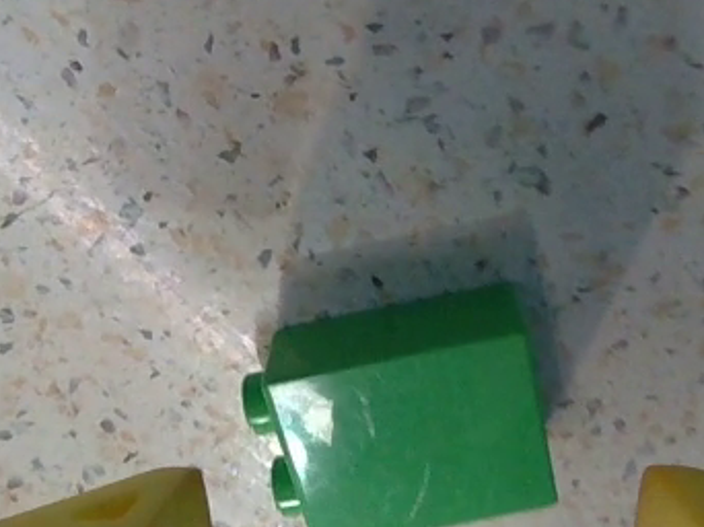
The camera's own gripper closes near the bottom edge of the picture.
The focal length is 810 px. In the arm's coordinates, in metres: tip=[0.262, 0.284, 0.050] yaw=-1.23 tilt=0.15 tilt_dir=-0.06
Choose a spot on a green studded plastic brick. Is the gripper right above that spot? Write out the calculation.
Green studded plastic brick: at (404, 414)
Going straight down, the gripper lands at: (412, 400)
Gap right in the picture ≈ -0.002 m
Gap up in the picture ≈ -0.002 m
Picture right, in the arm's axes = (cos(yaw), sin(yaw)) = (cos(-1.23), sin(-1.23)) = (0.334, -0.942)
Picture up, in the arm's axes = (-sin(yaw), cos(yaw)) = (0.942, 0.334)
Move = gap right × picture right + gap up × picture up = -0.002 × (0.334, -0.942) + (-0.002) × (0.942, 0.334) = (-0.003, 0.001) m
Target = tip + move = (0.262, 0.284) + (-0.003, 0.001) = (0.259, 0.285) m
Distance to move = √((-0.003)² + 0.001²) = 0.003 m
Lined up (within 0.02 m)? 0.003 < 0.02, so yes
